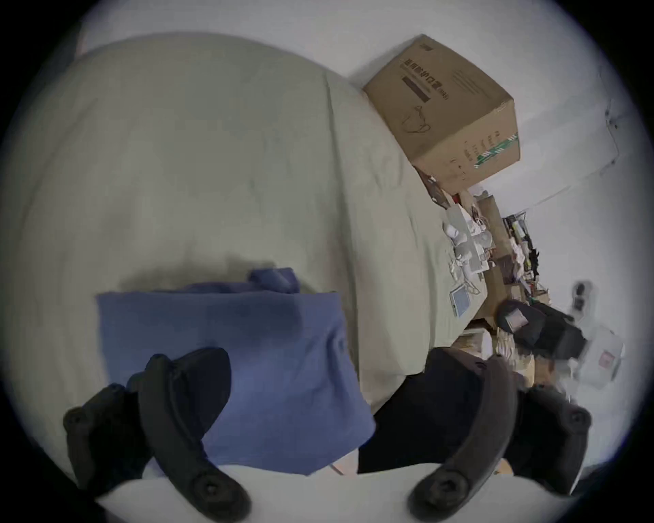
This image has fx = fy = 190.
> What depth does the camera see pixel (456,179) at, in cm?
77.8 cm from the camera.
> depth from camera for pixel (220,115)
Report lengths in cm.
I'd say 21.1 cm.
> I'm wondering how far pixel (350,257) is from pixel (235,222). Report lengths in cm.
15.9 cm
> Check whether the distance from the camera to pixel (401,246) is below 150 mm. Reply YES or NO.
NO.
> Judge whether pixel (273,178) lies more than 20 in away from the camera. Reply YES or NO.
NO.
